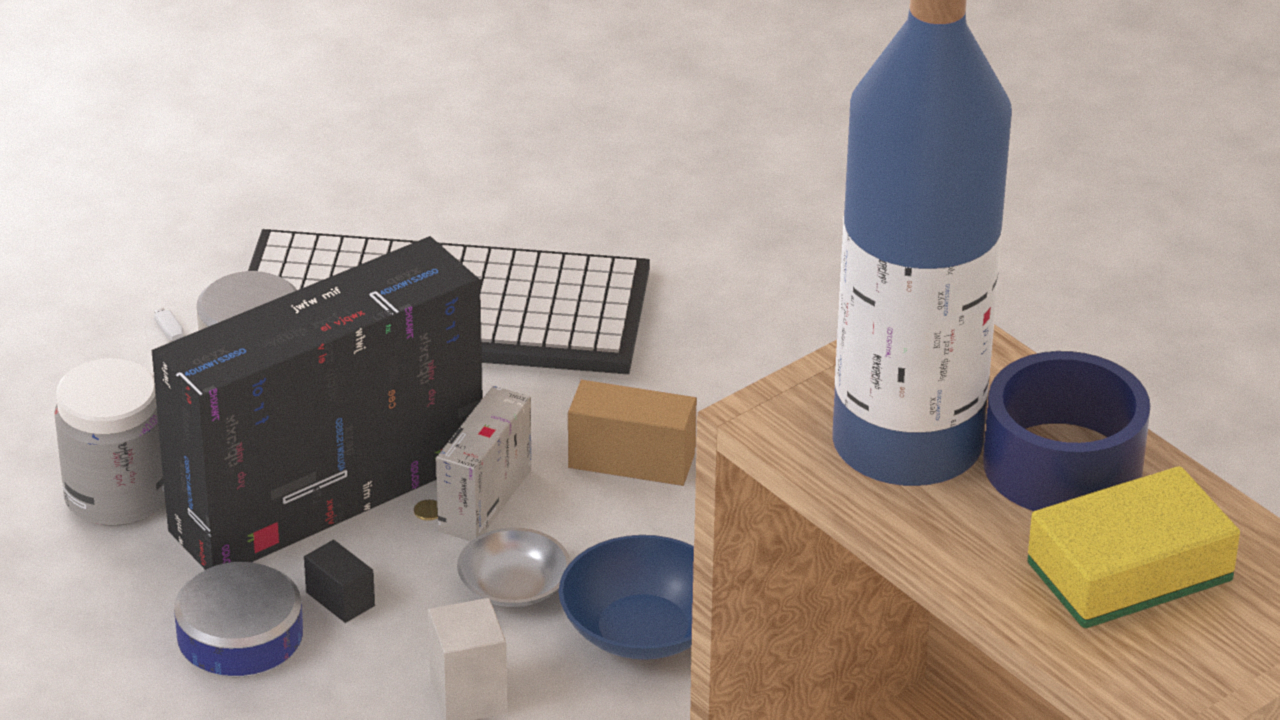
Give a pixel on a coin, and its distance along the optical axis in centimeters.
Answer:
(426,510), 259.8 centimeters

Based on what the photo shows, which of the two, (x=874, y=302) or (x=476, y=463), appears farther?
(x=476, y=463)

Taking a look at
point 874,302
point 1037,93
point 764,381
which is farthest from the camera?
point 1037,93

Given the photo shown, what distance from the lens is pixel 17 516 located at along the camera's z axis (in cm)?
259.3

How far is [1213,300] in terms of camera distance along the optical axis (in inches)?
110.34

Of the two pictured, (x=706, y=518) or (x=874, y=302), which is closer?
(x=874, y=302)

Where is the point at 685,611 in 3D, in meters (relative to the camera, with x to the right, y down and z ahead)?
(0.031, 0.171, 2.514)

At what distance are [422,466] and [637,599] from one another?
0.643ft

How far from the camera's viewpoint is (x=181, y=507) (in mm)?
2542

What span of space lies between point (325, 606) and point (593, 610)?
18.3 centimetres

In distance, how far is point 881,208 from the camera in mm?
2004

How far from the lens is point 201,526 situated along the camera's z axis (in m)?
2.52

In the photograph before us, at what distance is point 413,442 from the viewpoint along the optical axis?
8.503 ft

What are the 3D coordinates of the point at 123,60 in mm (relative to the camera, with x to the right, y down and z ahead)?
(-426, -247, 3047)

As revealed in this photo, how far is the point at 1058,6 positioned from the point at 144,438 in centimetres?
97.3

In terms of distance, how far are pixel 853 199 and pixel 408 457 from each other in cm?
65.7

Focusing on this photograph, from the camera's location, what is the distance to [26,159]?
293.5cm

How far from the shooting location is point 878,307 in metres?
2.04

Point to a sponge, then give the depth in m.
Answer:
(1132, 546), 2.018 m
